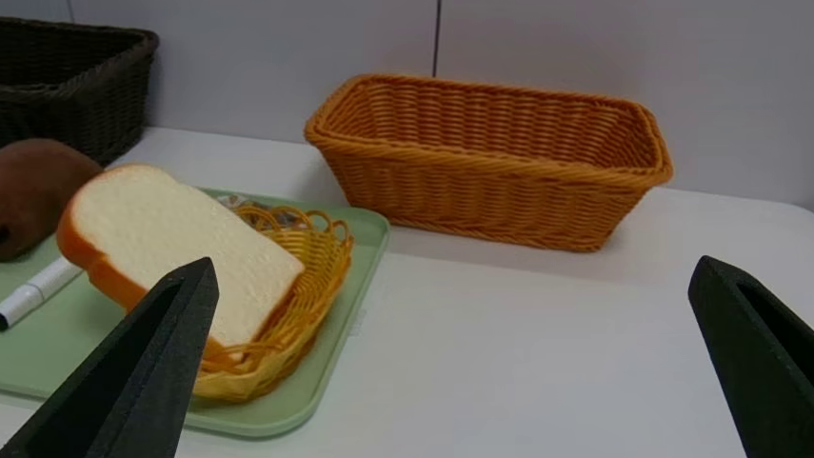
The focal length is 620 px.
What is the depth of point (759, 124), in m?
0.60
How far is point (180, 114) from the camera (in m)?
0.71
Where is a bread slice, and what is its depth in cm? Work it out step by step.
Pixel: (141, 225)
Edge pixels: (79, 190), (267, 322)
Apparent span = sqrt((267 - 79)**2 + (322 - 190)**2) = 230 px
True span ~ 13.0 cm
Depth = focal length * true span / apparent span = 620 * 13.0 / 230 = 35.0 cm
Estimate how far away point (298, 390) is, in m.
0.38
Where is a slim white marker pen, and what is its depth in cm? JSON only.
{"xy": [35, 291], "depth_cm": 42.5}
